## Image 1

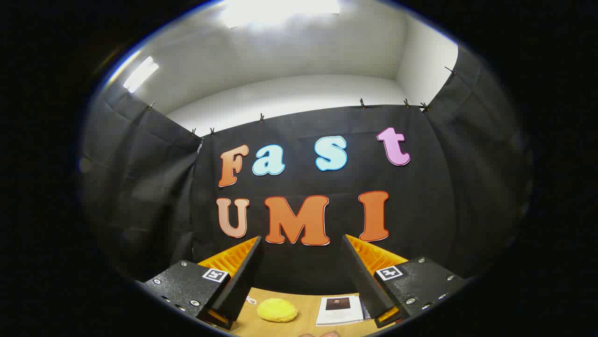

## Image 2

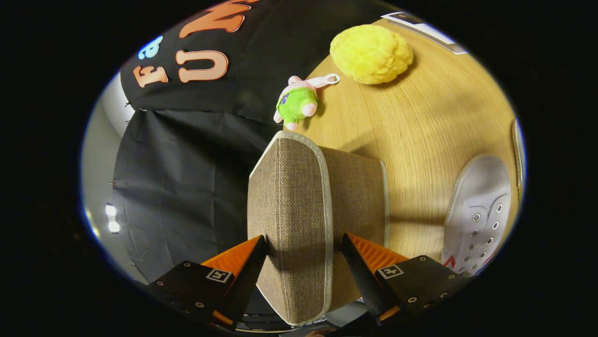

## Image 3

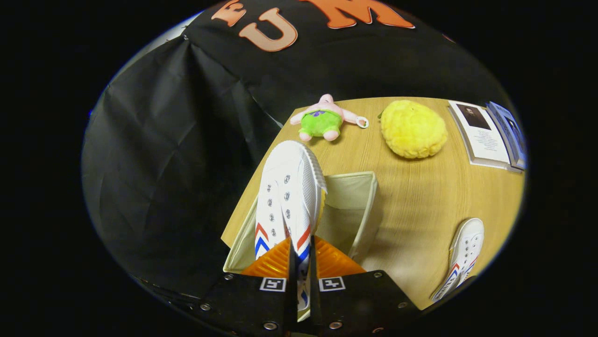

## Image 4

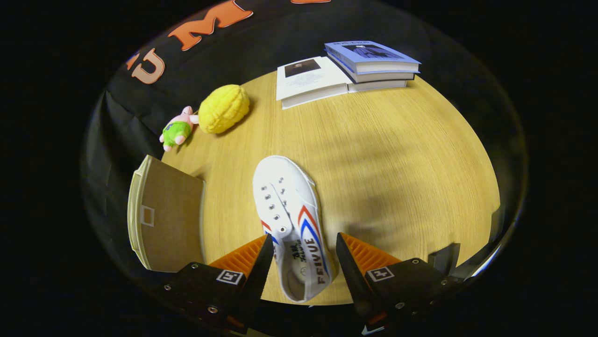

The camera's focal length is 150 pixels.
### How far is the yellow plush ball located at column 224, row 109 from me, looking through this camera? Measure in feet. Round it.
around 1 ft

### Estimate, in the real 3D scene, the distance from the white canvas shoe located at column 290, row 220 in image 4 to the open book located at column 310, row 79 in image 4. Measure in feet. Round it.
around 1 ft

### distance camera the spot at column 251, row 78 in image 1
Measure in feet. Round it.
around 7 ft

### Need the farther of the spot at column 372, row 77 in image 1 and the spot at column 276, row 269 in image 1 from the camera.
the spot at column 372, row 77 in image 1

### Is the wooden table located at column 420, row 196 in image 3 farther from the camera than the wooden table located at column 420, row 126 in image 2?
yep

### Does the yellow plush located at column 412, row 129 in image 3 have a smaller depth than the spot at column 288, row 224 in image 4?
nope

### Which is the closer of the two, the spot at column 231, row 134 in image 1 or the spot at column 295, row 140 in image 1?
the spot at column 295, row 140 in image 1

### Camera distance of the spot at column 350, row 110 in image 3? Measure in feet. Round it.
around 2 ft

